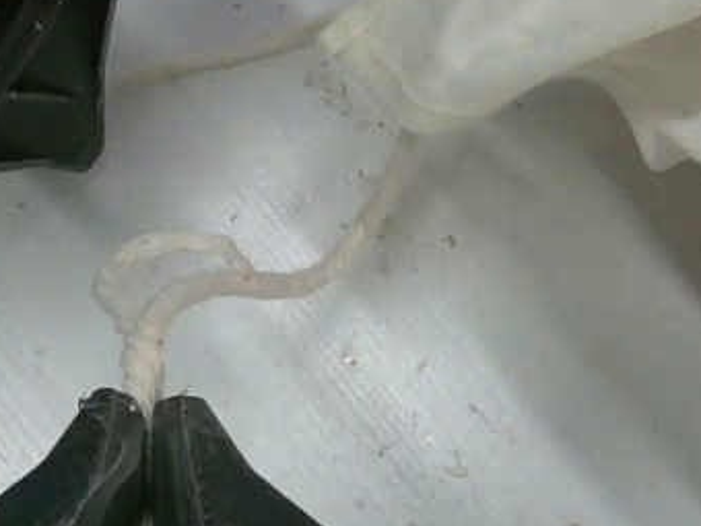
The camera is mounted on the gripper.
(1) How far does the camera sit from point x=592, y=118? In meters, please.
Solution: It's roughly 0.313 meters from the lens.
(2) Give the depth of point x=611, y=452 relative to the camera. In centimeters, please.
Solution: Depth: 28.5 centimeters.
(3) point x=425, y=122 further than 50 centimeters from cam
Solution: no
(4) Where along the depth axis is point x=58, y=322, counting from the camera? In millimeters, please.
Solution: Estimated at 282 millimeters.
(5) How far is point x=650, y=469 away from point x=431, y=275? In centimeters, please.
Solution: They're about 8.5 centimeters apart.
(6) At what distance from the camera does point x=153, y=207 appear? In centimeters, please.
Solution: Around 29.5 centimeters.
